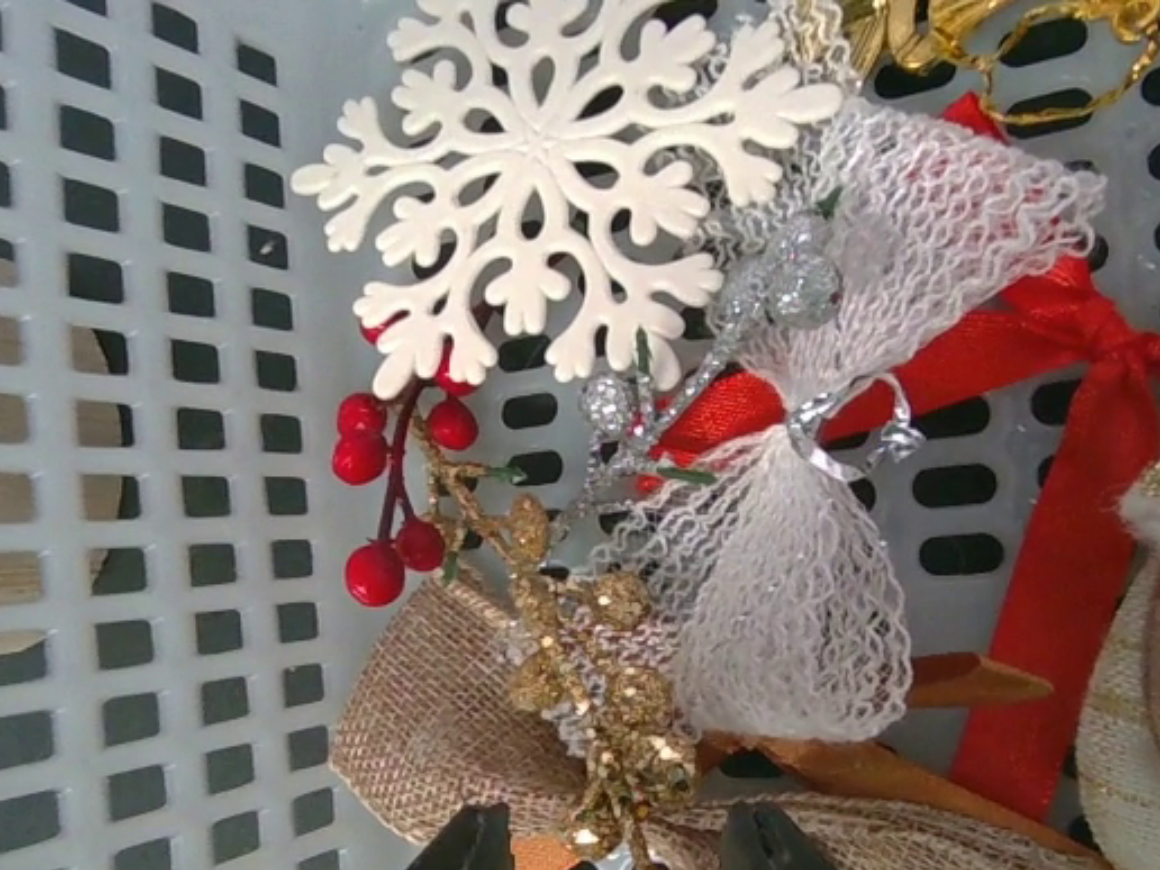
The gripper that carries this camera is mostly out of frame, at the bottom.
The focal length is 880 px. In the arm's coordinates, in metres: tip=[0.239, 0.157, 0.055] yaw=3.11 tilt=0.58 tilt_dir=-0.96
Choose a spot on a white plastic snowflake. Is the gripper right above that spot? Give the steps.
White plastic snowflake: pixel (560, 169)
Where the gripper would land: (686, 788)
Gap right in the picture ≈ -0.020 m
Gap up in the picture ≈ 0.089 m
Picture right, in the arm's axes = (cos(yaw), sin(yaw)) = (cos(3.11), sin(3.11)) = (-1.000, 0.032)
Picture up, in the arm's axes = (-sin(yaw), cos(yaw)) = (-0.032, -1.000)
Move = gap right · picture right + gap up · picture up = -0.020 · (-1.000, 0.032) + 0.089 · (-0.032, -1.000) = (0.017, -0.090) m
Goal = tip + move = (0.239, 0.157) + (0.017, -0.090) = (0.256, 0.067) m
Distance to move = √(0.017² + (-0.090)²) = 0.092 m
Lined up (within 0.02 m)? 0.092 ≥ 0.02, so no
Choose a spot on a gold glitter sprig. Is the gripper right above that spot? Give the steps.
Gold glitter sprig: pixel (592, 700)
Where the gripper would land: (686, 788)
Gap right in the picture ≈ -0.013 m
Gap up in the picture ≈ 0.011 m
Picture right, in the arm's axes = (cos(yaw), sin(yaw)) = (cos(3.11), sin(3.11)) = (-1.000, 0.032)
Picture up, in the arm's axes = (-sin(yaw), cos(yaw)) = (-0.032, -1.000)
Move = gap right · picture right + gap up · picture up = -0.013 · (-1.000, 0.032) + 0.011 · (-0.032, -1.000) = (0.013, -0.011) m
Goal = tip + move = (0.239, 0.157) + (0.013, -0.011) = (0.252, 0.146) m
Distance to move = √(0.013² + (-0.011)²) = 0.017 m
Lined up (within 0.02 m)? 0.017 < 0.02, so yes
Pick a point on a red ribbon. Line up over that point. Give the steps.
Red ribbon: pixel (1075, 518)
Where the gripper would land: (686, 788)
Gap right in the picture ≈ 0.048 m
Gap up in the picture ≈ 0.036 m
Picture right, in the arm's axes = (cos(yaw), sin(yaw)) = (cos(3.11), sin(3.11)) = (-1.000, 0.032)
Picture up, in the arm's axes = (-sin(yaw), cos(yaw)) = (-0.032, -1.000)
Move = gap right · picture right + gap up · picture up = 0.048 · (-1.000, 0.032) + 0.036 · (-0.032, -1.000) = (-0.049, -0.034) m
Goal = tip + move = (0.239, 0.157) + (-0.049, -0.034) = (0.190, 0.123) m
Distance to move = √((-0.049)² + (-0.034)²) = 0.060 m
Lined up already (within 0.02 m)? 0.060 ≥ 0.02, so no
